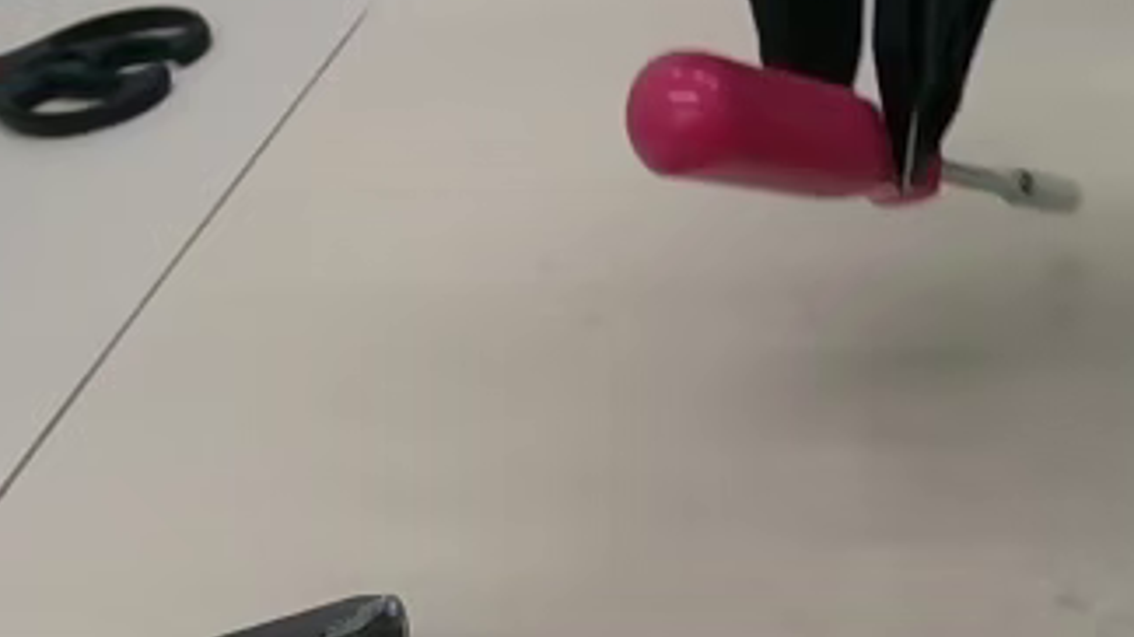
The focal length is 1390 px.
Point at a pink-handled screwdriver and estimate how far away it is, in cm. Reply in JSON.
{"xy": [708, 117], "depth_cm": 20.7}
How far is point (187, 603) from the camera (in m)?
0.350
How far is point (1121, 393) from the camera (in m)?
0.334
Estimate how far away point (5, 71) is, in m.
0.585
